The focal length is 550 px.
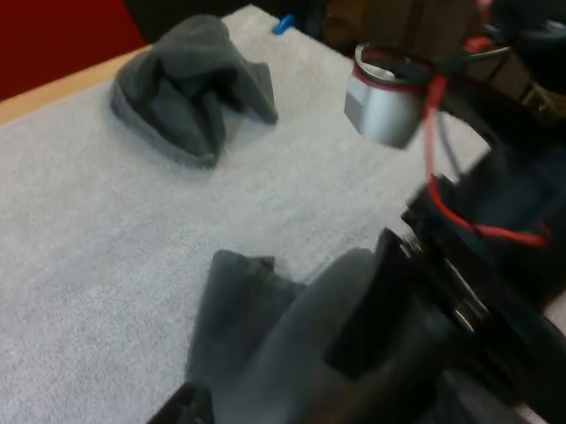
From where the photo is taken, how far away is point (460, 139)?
59.3cm

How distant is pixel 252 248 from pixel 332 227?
0.077m

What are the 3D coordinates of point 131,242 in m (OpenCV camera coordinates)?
(-0.135, 0.027, 0.498)

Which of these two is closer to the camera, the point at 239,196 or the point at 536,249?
the point at 536,249

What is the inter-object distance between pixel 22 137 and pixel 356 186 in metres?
0.354

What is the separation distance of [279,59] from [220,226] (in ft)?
0.916

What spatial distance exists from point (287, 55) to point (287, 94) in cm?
8.1

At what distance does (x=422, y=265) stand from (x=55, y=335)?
12.89 inches

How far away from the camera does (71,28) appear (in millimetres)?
857

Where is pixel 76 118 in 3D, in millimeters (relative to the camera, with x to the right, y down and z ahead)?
(-225, -103, 615)

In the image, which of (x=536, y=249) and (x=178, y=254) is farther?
(x=178, y=254)

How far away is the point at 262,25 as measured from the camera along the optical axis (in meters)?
0.747

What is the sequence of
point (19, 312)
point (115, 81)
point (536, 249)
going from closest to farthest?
point (536, 249) < point (19, 312) < point (115, 81)

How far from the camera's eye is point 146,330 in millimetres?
438

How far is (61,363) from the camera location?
0.420 meters

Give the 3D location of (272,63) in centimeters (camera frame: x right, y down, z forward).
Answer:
(-1.3, -18.3, 68.9)

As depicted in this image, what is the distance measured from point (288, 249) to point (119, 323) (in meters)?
0.154

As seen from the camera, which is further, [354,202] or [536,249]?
[354,202]

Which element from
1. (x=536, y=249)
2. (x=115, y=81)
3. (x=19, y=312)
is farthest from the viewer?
(x=115, y=81)

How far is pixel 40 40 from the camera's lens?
823 mm

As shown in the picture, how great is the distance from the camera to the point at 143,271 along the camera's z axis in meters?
0.477

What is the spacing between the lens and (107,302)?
0.457 metres

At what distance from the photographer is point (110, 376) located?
41.3cm
